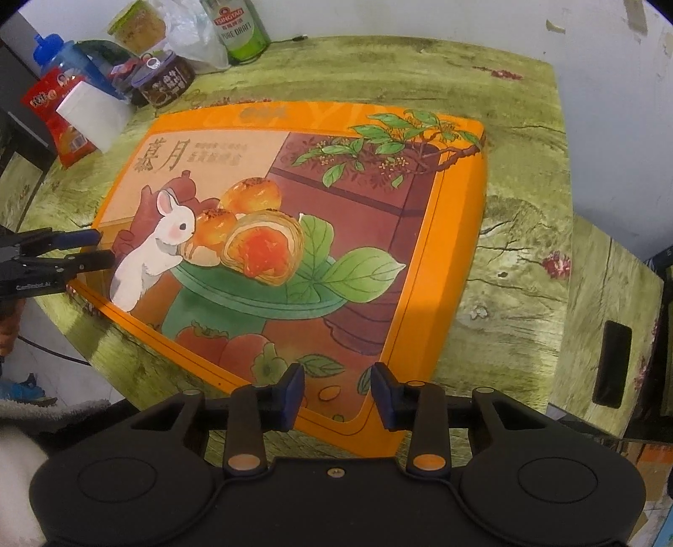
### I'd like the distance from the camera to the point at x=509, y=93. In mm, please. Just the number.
281

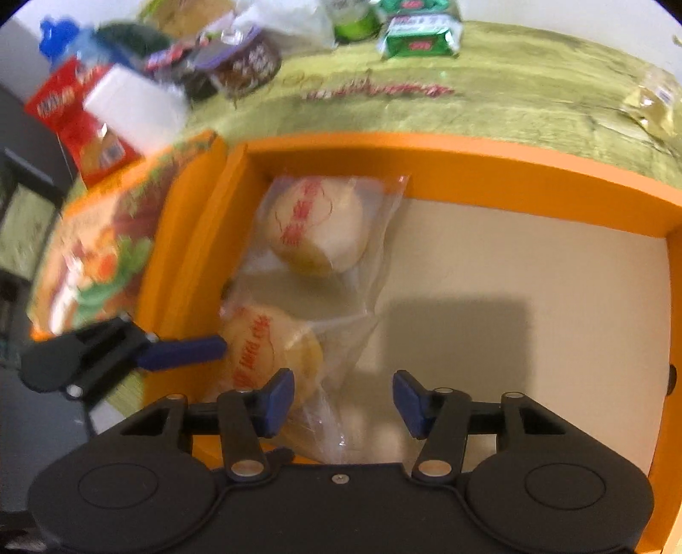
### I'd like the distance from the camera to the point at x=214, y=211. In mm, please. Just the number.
228

